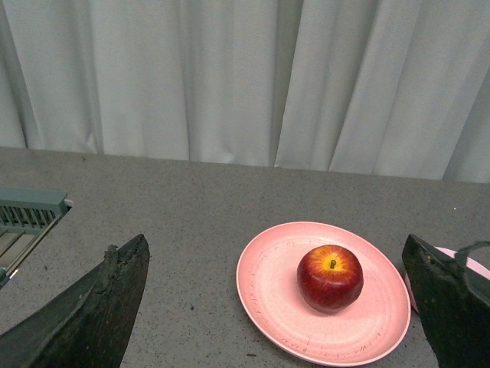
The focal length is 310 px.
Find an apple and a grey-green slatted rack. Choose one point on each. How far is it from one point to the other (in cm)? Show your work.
Apple: pixel (329, 277), depth: about 35.9 cm
Grey-green slatted rack: pixel (27, 218), depth: about 59.7 cm
Offset in the image plane: about 53.1 cm
Depth offset = 59.7 - 35.9 = 23.8 cm
Straight-line distance = sqrt(offset in the image plane^2 + depth offset^2) = sqrt(53.1^2 + 23.8^2) = 58.2 cm
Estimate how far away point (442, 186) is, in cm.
69.0
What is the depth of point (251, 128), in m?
0.67
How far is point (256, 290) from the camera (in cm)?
41.3
